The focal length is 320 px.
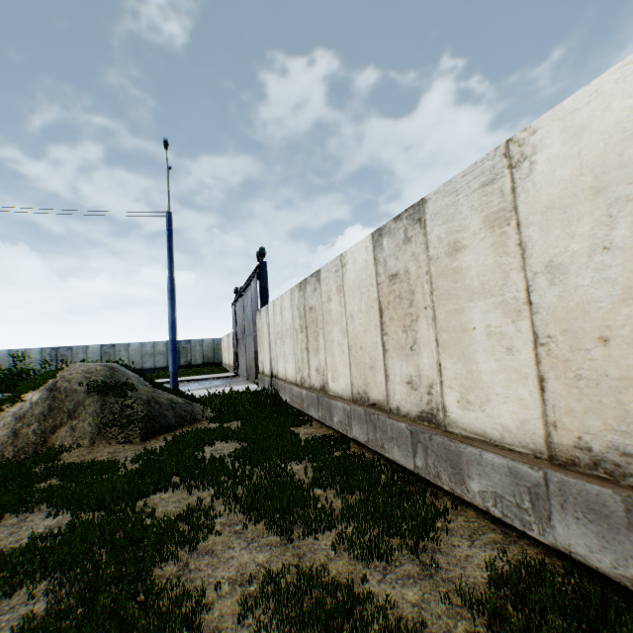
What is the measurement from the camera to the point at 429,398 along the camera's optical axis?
4102 millimetres

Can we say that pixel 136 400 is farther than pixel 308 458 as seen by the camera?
Yes

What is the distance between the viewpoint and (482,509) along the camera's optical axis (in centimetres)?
362

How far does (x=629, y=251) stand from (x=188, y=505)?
5097mm

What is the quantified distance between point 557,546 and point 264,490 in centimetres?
313

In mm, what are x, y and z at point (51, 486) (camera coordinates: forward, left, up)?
(4996, 4176, -2678)

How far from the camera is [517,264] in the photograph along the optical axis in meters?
2.93

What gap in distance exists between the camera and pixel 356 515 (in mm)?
3646

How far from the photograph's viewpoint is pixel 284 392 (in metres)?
10.8

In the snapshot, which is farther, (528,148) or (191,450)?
(191,450)

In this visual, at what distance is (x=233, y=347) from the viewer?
25.6m

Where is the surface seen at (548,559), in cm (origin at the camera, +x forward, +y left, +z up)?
(277, -203, -213)

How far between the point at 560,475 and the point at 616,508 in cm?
38

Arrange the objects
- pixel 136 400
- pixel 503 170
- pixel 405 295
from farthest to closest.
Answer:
1. pixel 136 400
2. pixel 405 295
3. pixel 503 170

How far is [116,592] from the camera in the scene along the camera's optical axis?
8.70ft

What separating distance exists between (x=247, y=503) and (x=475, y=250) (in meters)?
4.00

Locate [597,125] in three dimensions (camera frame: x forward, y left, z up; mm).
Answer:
(2324, -2066, 1405)

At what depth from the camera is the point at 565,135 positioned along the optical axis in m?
2.53

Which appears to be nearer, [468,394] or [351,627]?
[351,627]

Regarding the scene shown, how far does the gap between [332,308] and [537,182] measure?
453 centimetres

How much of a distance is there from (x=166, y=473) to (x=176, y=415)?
3.91m

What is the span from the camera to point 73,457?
639 centimetres

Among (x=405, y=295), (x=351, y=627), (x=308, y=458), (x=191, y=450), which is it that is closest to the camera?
(x=351, y=627)
